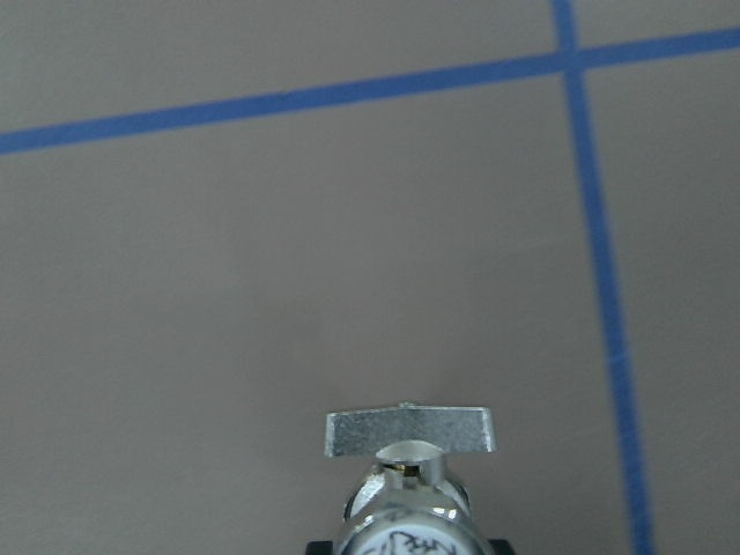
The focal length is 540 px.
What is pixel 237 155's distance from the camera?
248 millimetres

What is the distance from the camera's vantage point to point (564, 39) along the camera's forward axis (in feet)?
0.820

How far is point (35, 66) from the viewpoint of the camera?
0.251 m

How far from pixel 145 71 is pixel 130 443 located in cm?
17.2

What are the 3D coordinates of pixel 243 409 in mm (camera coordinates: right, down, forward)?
(-57, 59, 243)

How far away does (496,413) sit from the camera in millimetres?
241

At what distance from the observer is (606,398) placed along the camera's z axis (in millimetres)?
241

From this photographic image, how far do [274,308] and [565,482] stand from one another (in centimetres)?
15.2

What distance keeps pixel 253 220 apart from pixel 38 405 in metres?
0.129

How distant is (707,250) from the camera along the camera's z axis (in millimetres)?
244

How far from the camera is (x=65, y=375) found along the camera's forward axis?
0.244 m

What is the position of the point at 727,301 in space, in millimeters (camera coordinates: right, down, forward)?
(163, 10, 243)

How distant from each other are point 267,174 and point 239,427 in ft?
0.381

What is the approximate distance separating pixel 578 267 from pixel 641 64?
100 millimetres

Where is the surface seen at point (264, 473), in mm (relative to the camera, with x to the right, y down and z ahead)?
(-48, 87, 241)

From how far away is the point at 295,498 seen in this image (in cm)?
24.0

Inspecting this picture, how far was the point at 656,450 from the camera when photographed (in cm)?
24.0

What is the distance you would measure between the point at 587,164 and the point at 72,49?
247 mm
